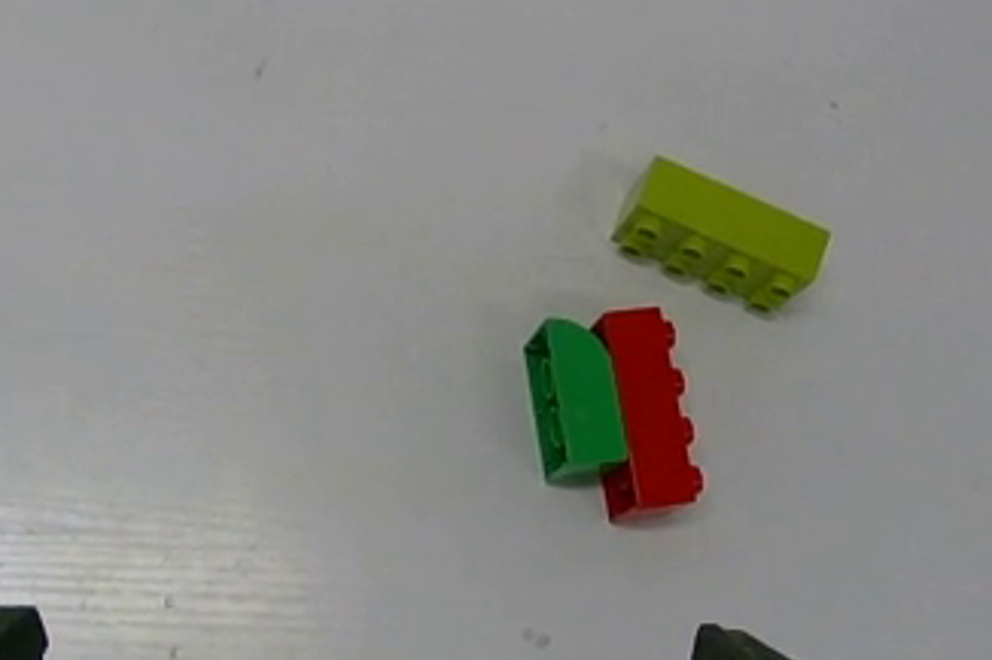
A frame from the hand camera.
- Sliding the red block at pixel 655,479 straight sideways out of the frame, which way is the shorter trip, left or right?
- right
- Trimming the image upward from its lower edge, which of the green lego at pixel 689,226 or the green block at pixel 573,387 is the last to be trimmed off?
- the green lego
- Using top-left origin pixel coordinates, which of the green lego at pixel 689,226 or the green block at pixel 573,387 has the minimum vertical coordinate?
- the green lego
